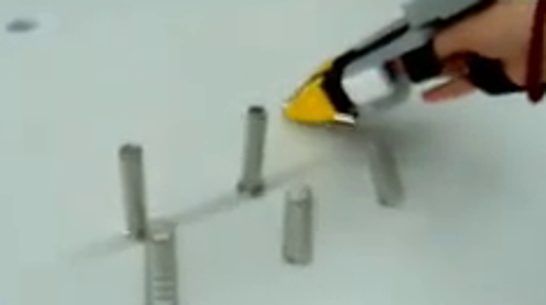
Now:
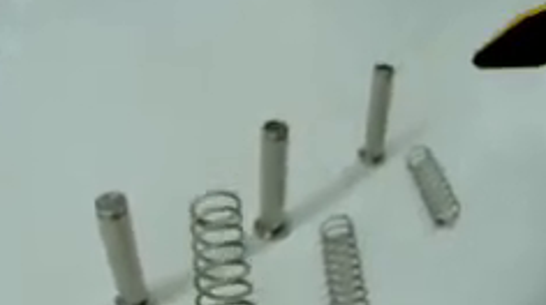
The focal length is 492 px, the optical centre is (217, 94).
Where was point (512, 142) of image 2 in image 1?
[471, 146]
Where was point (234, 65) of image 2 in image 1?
[245, 56]
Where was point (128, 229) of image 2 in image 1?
[140, 175]
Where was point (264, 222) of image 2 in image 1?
[244, 184]
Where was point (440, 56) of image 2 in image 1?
hidden
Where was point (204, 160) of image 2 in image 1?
[209, 131]
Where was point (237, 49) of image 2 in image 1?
[249, 42]
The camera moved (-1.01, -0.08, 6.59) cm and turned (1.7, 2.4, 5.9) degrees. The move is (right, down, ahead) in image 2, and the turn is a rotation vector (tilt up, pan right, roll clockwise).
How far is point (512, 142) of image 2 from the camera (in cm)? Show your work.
Match in image 1: (471, 146)
Lens distortion: too large to triangulate
Depth: about 28.0 cm
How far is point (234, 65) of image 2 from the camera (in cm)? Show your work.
Match in image 1: (245, 56)
Lens distortion: small
Corrected for the turn = (245, 56) rotated by (-1.7, -2.4, -5.9) degrees = (221, 69)
Disparity in x = 221 - 234 = -13 px
Pixels from centre = 221 - 217 = 4 px
Depth = (focal length * move right - pixels from centre * move ahead) / disparity = (492 * (-1.01) - 4 * 6.59) / (-13) = (-496.92 - 26.36) / (-13) = -523.28 / (-13) = 40.3 cm
